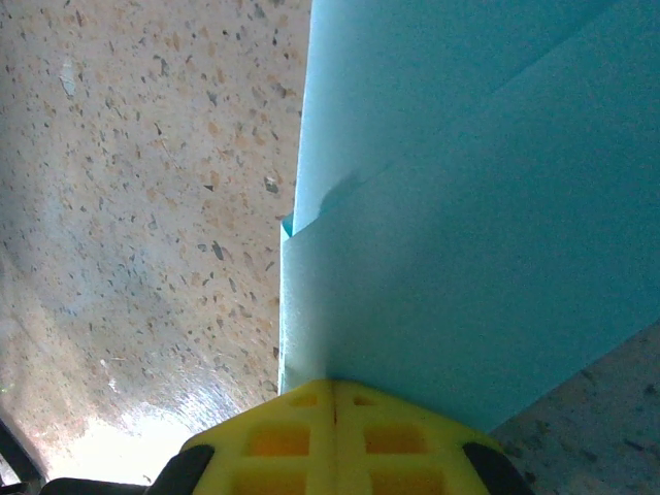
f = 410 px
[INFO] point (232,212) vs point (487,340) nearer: point (487,340)
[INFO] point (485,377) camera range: 0.067 m
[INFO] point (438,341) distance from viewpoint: 0.070 m
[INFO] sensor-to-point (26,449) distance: 0.300 m
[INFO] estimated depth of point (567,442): 0.066 m
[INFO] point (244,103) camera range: 0.083 m
